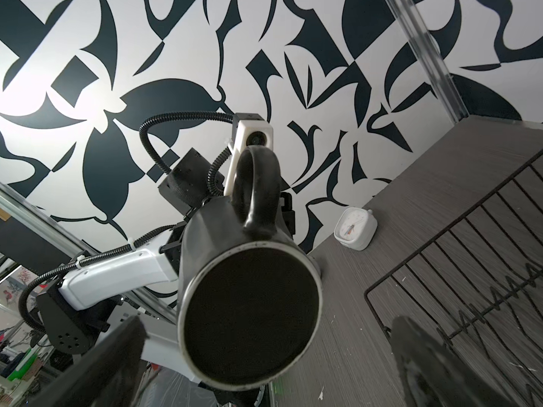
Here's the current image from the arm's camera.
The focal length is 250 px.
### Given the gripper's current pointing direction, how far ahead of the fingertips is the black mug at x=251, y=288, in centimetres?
3.3

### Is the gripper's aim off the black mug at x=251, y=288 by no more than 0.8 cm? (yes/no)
no

